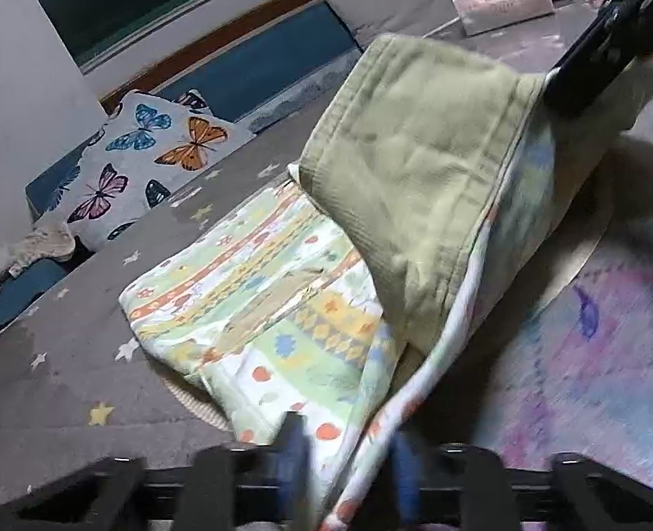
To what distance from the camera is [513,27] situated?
0.566m

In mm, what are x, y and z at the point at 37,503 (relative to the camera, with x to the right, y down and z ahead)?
(-50, 39, 72)

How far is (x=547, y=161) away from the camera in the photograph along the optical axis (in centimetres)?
18.6

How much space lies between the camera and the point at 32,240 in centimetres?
142.1

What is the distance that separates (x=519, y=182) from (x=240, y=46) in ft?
6.309

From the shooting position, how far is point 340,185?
6.42 inches

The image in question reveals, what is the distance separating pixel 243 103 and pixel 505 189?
6.127ft

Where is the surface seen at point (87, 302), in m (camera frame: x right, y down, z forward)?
(-0.226, 0.033, 0.457)

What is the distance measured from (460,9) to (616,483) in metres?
0.635

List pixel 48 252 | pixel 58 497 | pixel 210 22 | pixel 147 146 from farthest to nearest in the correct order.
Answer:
pixel 210 22
pixel 147 146
pixel 48 252
pixel 58 497

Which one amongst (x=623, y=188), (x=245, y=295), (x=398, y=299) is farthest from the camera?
(x=245, y=295)

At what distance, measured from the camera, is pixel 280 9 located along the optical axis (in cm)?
222.6

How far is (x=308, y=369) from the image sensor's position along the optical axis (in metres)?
0.216

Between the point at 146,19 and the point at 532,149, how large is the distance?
105.26 inches

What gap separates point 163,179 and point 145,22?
1.347 metres

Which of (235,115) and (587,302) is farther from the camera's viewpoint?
(235,115)

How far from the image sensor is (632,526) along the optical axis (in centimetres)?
6.1

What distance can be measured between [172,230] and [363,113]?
1.169 feet

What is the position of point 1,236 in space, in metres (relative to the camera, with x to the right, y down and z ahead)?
(-1.249, -0.128, 1.731)

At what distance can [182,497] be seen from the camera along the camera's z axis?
7.9cm

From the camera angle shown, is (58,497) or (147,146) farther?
(147,146)

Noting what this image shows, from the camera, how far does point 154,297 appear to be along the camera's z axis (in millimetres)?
370

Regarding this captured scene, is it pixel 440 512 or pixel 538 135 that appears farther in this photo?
pixel 538 135
